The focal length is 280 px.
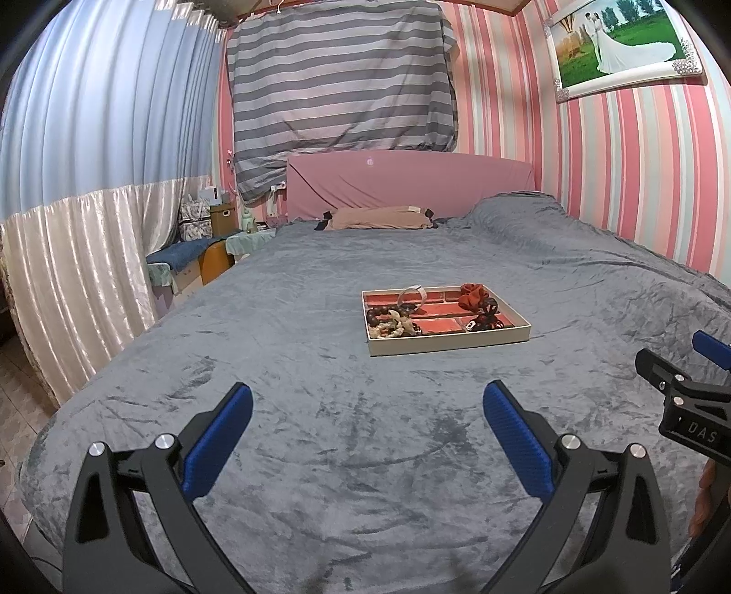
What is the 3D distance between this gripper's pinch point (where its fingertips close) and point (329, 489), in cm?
21.1

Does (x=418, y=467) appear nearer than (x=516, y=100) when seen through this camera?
Yes

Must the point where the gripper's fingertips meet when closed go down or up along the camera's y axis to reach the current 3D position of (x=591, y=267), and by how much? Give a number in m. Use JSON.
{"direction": "up", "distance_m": 0.142}

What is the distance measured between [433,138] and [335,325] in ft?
6.210

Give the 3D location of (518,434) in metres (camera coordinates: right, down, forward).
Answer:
(0.053, 0.047, 0.079)

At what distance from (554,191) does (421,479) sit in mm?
2183

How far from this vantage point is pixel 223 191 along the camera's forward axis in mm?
2057

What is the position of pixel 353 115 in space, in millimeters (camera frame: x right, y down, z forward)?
(-97, -1378, 1783)

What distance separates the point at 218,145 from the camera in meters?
1.943

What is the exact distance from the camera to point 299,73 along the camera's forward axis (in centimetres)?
158.8

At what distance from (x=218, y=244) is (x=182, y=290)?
46.3 centimetres

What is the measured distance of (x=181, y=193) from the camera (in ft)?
5.667

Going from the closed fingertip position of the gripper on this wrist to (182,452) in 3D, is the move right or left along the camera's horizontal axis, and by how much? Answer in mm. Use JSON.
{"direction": "left", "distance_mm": 50}

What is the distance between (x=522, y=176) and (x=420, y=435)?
2.283 m

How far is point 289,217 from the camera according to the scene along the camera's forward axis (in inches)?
80.89

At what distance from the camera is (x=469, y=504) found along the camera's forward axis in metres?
0.221

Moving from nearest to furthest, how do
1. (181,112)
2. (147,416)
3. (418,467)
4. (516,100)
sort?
(418,467)
(147,416)
(181,112)
(516,100)

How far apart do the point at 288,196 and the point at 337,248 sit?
106.3cm

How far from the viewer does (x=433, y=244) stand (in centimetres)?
129.6

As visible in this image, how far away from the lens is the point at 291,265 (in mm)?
1029

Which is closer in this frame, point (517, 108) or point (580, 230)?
point (580, 230)

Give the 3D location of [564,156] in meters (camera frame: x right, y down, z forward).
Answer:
(1.402, -1.009, 1.434)

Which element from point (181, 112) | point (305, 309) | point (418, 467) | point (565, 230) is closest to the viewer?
point (418, 467)

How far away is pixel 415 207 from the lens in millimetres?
1973

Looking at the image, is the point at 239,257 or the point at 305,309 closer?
the point at 305,309

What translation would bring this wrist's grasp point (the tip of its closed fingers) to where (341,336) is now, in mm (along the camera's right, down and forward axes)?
(-49, 40, 426)

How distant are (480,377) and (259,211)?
7.368 ft
